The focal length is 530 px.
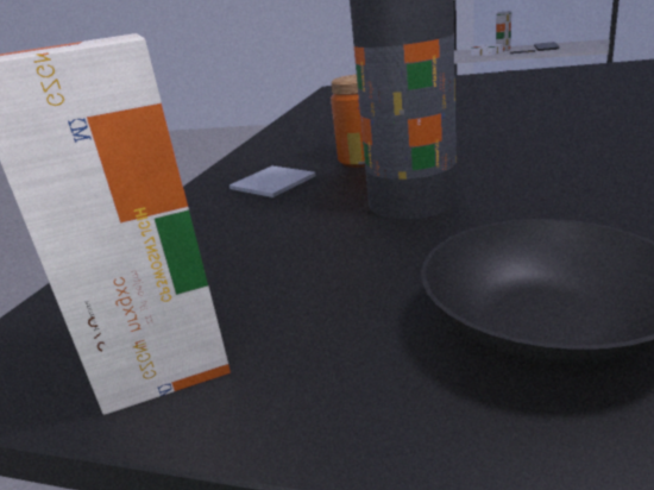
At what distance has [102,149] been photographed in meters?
0.252

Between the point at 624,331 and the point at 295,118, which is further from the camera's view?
the point at 295,118

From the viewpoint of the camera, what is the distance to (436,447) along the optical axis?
25.6 cm

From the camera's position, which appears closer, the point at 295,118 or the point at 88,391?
the point at 88,391

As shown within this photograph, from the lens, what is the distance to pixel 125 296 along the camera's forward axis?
0.283 metres

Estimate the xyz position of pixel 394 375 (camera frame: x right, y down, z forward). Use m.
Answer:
(0.039, 0.075, 0.306)

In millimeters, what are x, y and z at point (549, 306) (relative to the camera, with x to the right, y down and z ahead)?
(143, 39, 341)

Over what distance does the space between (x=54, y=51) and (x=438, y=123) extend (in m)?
0.320

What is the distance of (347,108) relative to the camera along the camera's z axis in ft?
2.039

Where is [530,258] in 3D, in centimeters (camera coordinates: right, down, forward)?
(14.5, 1.0, 37.7)

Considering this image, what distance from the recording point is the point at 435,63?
0.443 meters

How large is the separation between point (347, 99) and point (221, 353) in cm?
39.1

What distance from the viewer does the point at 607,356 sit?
10.09 inches

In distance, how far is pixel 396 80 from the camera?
0.445 metres

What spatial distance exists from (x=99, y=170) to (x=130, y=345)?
0.100 m

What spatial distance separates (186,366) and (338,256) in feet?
0.580

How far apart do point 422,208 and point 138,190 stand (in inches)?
11.57

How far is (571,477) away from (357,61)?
362 mm

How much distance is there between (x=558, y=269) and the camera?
1.207 feet

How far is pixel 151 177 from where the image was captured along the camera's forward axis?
0.265 meters
